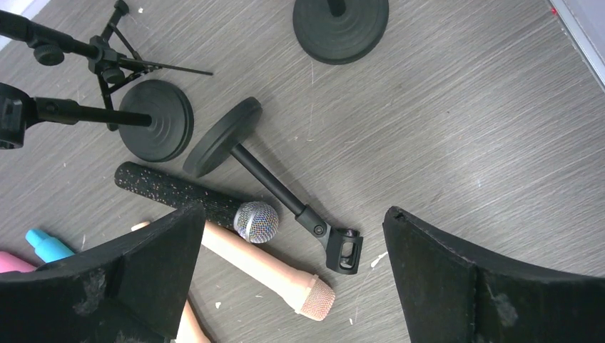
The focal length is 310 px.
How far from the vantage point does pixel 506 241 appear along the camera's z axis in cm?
33.8

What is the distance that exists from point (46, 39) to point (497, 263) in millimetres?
374

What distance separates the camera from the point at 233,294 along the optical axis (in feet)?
1.393

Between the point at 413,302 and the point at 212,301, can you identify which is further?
the point at 212,301

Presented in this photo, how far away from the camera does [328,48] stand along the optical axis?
0.350 m

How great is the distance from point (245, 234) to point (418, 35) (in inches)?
11.69

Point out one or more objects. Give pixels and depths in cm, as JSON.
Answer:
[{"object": "peach microphone", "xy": [271, 271], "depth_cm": 36.9}]

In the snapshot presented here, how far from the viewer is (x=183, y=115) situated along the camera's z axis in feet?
1.315

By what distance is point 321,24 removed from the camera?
34.7 cm

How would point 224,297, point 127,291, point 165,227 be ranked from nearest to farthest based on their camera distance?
point 127,291 → point 165,227 → point 224,297

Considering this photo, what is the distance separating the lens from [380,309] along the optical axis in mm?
378

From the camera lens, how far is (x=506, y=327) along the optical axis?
0.206 feet

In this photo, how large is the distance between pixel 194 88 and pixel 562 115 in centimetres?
42.6

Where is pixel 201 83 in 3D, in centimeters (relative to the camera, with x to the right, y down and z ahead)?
(-12.9, -12.2, 40.7)

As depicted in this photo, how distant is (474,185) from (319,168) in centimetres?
17.6

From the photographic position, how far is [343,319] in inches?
15.38

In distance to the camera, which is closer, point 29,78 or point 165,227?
point 165,227

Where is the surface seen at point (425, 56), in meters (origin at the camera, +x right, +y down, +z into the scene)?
(0.141, -0.132, 0.341)
